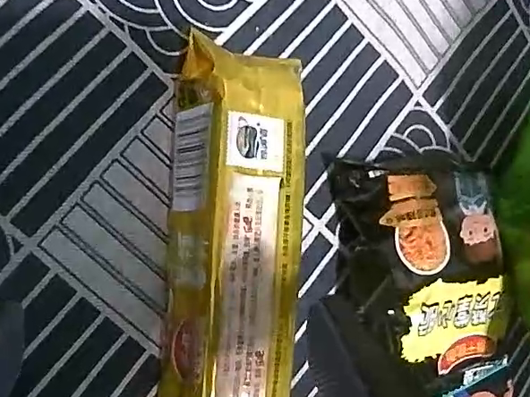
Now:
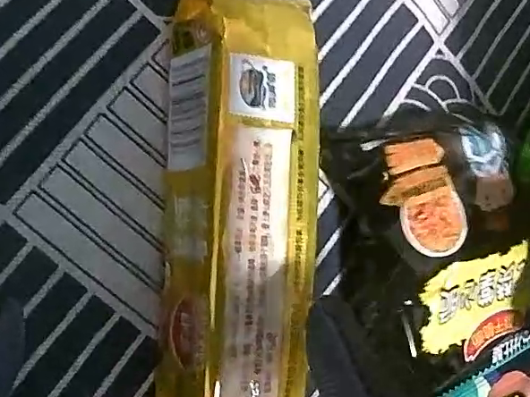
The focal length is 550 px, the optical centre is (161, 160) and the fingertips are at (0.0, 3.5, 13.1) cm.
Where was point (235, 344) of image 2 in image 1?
[228, 360]
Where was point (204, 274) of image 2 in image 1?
[203, 299]
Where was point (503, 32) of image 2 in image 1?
[478, 85]
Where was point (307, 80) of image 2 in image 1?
[294, 134]
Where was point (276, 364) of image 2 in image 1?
[263, 378]
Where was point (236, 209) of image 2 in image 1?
[231, 245]
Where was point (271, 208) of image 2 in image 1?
[261, 245]
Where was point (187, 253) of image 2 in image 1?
[188, 281]
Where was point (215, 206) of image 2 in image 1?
[213, 241]
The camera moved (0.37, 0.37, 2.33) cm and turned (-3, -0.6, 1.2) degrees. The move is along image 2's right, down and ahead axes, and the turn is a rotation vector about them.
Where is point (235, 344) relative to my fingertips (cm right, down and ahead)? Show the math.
Same point in image 1: (228, 360)
Lens distortion: too large to triangulate
Depth by eye ≈ 12.9 cm
Right of the camera ≈ 1.8 cm
Down from the camera ≈ 4.5 cm
From the fingertips = (right, down, depth) - fingertips = (1.8, 4.5, 12.9) - (0.0, 3.5, 13.1) = (1.8, 1.0, -0.2) cm
Between the fingers? yes
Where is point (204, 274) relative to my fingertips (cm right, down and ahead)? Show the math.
Same point in image 1: (203, 299)
Lens distortion: small
With the camera's turn undone = (203, 299) rotated by (3, 0.6, -1.2) degrees = (211, 268)
Parallax in x = 211 - 204 = 7 px, too small to triangulate
Depth by eye ≈ 13.2 cm
Right of the camera = (x - centre x) · depth / focal length = (204 - 161) · 13.2 / 550 = 1.0 cm
Down from the camera = (y - centre y) · depth / focal length = (274 - 160) · 13.2 / 550 = 2.7 cm
From the fingertips = (right, down, depth) - fingertips = (1.0, 2.7, 13.2) - (0.0, 3.5, 13.1) = (1.0, -0.8, 0.1) cm
Between the fingers? yes
